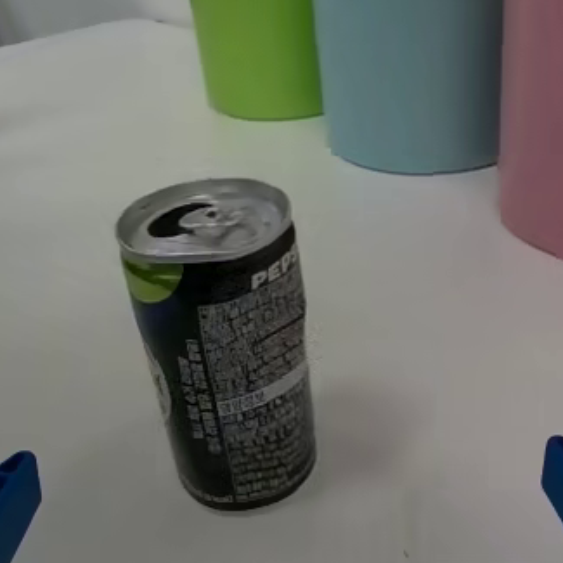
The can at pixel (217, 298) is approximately 48 millimetres in width.
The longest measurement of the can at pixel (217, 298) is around 112 millimetres.
